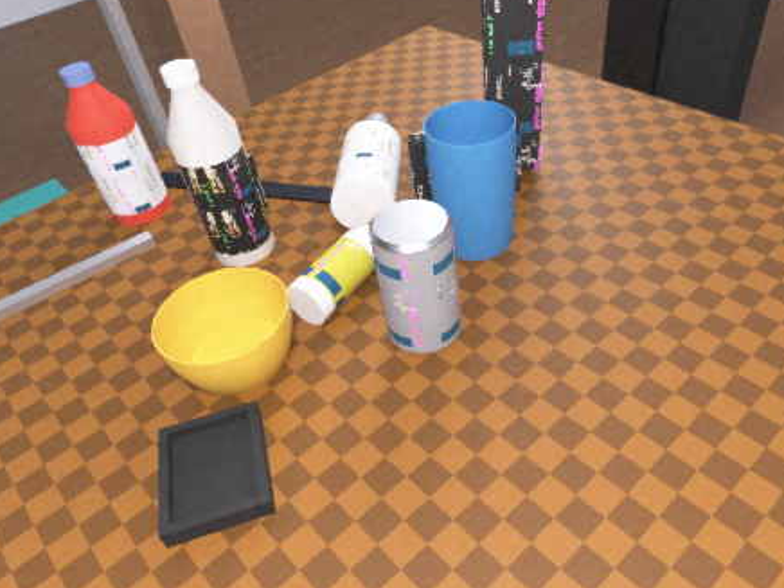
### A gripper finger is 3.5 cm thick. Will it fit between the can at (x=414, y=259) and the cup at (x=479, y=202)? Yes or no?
Yes

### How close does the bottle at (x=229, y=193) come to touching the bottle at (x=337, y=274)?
8.5 cm

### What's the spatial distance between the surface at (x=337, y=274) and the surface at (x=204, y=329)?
13.3 cm

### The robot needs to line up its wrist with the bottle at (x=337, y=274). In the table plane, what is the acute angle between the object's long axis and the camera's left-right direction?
55 degrees

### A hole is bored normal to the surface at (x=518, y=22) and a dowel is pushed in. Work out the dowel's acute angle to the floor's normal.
90 degrees

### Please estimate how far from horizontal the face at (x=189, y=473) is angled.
0 degrees

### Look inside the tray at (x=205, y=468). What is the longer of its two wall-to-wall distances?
8.1 cm

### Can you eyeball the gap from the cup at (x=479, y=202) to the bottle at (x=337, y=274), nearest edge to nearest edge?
4.1 cm

